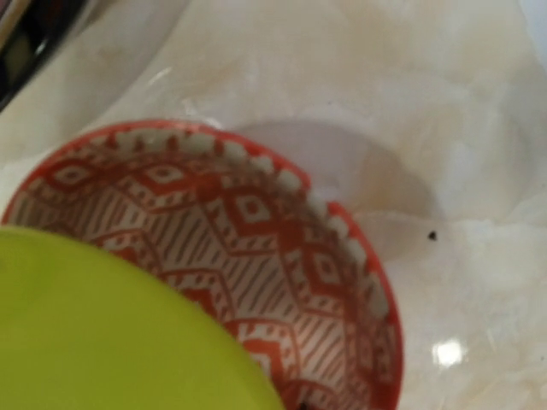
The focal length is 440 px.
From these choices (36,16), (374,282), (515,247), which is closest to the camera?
(374,282)

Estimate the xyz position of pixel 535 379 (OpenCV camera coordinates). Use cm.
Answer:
(9.9, 6.5, 14.1)

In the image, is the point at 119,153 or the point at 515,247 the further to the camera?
the point at 515,247

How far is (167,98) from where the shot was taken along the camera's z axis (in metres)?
0.153

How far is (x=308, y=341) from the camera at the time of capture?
13.8 cm

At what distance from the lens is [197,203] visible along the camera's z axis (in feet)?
0.459

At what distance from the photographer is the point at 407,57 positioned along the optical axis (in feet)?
0.440

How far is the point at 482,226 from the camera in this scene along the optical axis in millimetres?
137

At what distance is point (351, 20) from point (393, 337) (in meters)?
0.100

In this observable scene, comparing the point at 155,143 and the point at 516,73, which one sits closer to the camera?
the point at 155,143

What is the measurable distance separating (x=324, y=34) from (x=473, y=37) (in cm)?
4.9

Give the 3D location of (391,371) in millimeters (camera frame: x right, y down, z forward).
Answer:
(28, 38, 94)

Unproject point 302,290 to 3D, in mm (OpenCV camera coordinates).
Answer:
(11, 27, 138)

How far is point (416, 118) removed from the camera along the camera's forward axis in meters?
0.137

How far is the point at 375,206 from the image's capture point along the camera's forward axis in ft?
0.472

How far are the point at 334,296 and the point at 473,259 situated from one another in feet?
0.170

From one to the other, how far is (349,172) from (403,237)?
1.13 inches

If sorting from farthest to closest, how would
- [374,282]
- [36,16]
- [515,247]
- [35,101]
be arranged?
1. [35,101]
2. [515,247]
3. [36,16]
4. [374,282]

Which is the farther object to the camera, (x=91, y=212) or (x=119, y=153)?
(x=91, y=212)

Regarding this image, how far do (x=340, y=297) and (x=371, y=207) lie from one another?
0.114 feet

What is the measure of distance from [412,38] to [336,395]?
4.50 inches

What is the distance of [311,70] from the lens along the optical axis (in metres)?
0.141

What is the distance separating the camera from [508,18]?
125 millimetres
